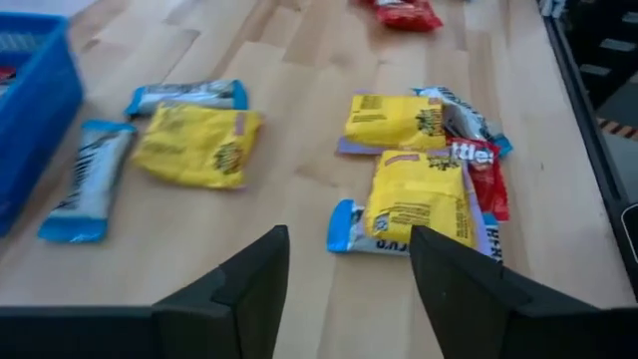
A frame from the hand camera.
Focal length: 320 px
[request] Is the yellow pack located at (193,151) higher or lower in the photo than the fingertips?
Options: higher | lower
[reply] higher
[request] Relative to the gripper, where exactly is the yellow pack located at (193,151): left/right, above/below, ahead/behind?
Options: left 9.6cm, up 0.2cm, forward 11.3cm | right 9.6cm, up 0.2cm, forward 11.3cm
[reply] left 9.6cm, up 0.2cm, forward 11.3cm
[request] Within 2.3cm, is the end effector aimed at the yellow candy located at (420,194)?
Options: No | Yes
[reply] No
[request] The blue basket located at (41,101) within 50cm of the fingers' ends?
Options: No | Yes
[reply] Yes
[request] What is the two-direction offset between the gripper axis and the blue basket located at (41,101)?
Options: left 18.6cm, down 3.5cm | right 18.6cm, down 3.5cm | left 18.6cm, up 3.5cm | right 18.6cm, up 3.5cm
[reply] left 18.6cm, up 3.5cm
